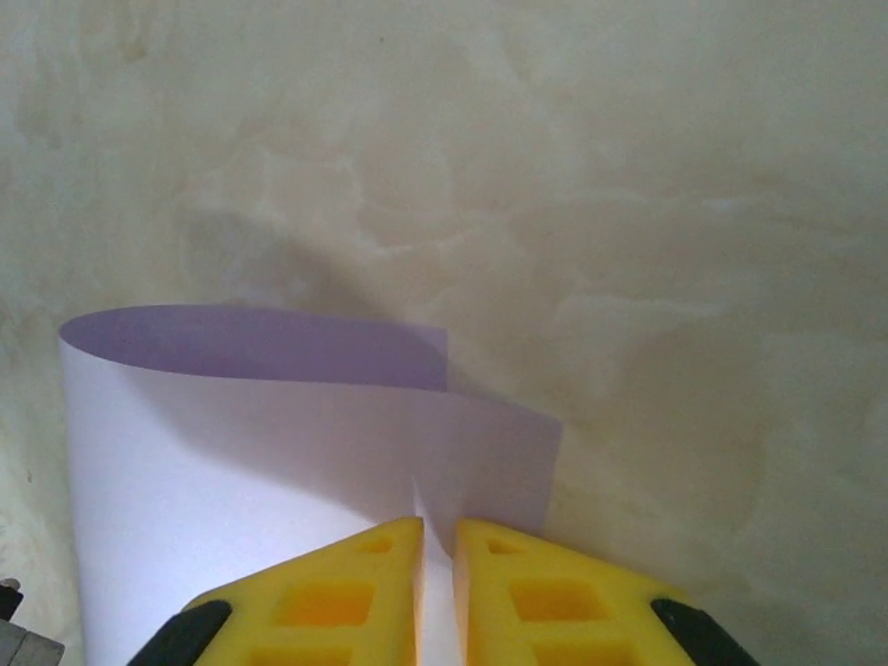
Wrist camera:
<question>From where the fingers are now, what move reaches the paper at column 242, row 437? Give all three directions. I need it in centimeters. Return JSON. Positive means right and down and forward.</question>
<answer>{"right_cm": -4.1, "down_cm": -0.7, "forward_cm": 2.1}</answer>
